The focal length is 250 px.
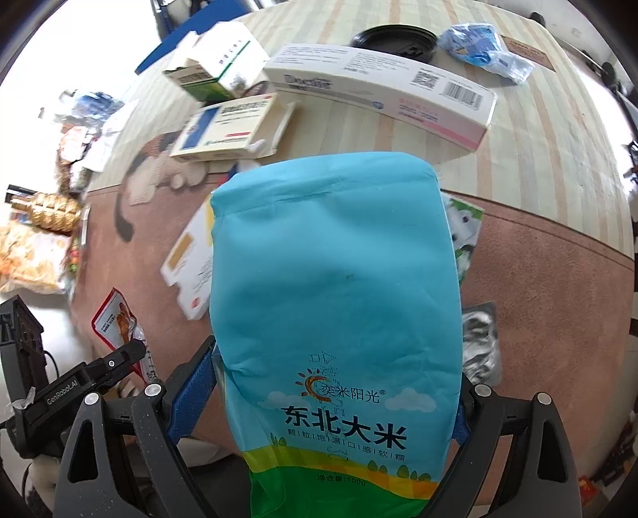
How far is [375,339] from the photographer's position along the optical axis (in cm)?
7.0

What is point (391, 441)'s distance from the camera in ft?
0.231

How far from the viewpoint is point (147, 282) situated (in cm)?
21.3

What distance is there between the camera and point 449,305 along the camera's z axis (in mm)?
65

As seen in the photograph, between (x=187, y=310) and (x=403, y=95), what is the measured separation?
0.827 feet

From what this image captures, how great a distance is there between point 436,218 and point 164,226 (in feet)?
0.804

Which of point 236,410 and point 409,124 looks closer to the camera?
point 236,410

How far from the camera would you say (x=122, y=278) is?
0.773 feet

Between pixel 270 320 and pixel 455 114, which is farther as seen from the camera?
pixel 455 114

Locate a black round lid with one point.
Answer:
[394,37]

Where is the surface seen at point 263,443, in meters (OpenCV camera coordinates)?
(-0.023, 0.074, 0.083)

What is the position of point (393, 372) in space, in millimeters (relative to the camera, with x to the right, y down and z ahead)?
(24, 32, 69)

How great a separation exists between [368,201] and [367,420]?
2.89 inches

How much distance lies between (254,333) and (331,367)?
28 mm

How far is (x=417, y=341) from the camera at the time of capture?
0.218 feet

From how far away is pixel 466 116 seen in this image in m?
0.124

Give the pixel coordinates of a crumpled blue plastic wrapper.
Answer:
(483, 49)

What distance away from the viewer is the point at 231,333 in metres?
0.081

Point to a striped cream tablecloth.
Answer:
(538, 140)

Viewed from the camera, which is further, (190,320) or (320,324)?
(190,320)

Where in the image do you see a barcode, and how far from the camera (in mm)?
[462,95], 125 mm

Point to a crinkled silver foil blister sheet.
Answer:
(481, 343)
